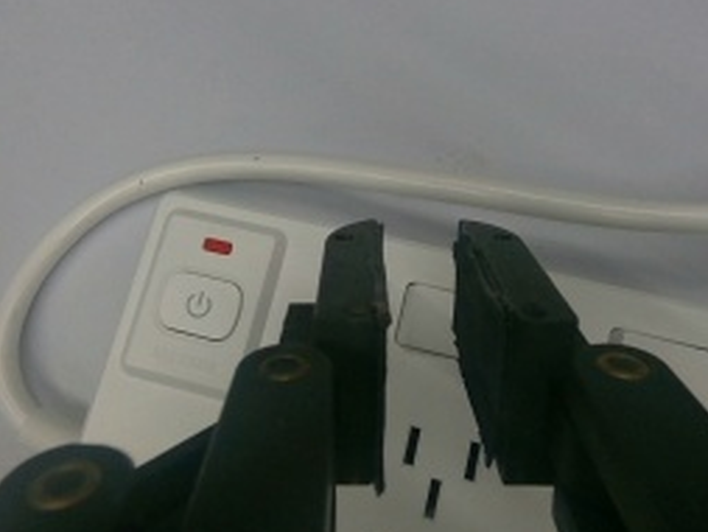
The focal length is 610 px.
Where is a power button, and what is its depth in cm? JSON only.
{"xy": [202, 298], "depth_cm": 13.4}
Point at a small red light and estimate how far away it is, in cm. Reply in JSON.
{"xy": [216, 245], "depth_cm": 13.6}
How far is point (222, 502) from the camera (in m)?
0.051
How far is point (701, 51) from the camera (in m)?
0.166
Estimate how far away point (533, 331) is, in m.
0.067
